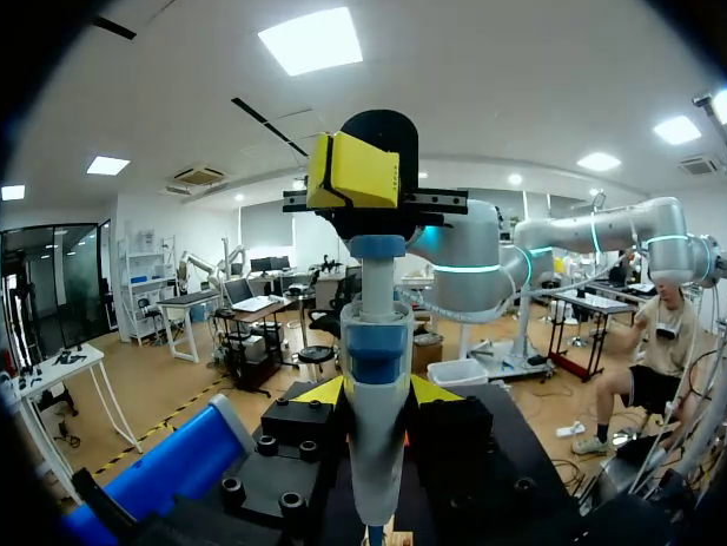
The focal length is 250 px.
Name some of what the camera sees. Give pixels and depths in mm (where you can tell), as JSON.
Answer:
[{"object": "rack", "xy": [395, 544]}, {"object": "pipette", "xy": [374, 455], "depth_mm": 94}]

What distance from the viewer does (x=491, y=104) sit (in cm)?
180.7

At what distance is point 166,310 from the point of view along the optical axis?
8.162ft

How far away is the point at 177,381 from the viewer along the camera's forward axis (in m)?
1.92

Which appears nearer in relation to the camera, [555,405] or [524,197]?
[555,405]

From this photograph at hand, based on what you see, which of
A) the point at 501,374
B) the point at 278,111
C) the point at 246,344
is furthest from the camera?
the point at 246,344

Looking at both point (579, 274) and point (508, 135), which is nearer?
point (508, 135)

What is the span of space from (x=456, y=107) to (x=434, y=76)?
608mm

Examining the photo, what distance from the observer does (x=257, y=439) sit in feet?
1.51

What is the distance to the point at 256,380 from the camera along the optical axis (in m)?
2.11

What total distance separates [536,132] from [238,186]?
4.66 metres

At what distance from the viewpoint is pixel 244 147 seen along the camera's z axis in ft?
8.82

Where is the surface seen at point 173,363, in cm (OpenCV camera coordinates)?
(-239.1, 108.9, 230.4)

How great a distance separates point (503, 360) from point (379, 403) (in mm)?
2500

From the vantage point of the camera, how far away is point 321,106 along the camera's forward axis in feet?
6.67

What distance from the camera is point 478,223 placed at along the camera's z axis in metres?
0.29

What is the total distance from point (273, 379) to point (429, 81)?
10.144 ft

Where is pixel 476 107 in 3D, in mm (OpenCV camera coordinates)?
(1116, -1698, 1943)
